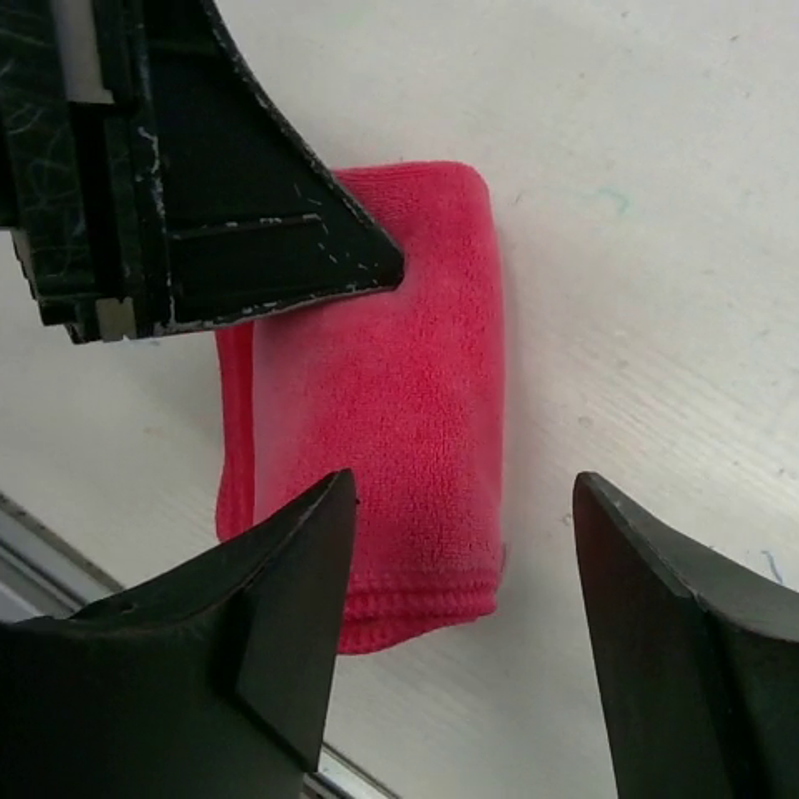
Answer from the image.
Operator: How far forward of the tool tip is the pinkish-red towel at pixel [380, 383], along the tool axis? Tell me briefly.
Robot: 4.5 centimetres along the approach axis.
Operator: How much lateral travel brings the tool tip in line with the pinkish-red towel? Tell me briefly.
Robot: Just about 2.4 centimetres left.
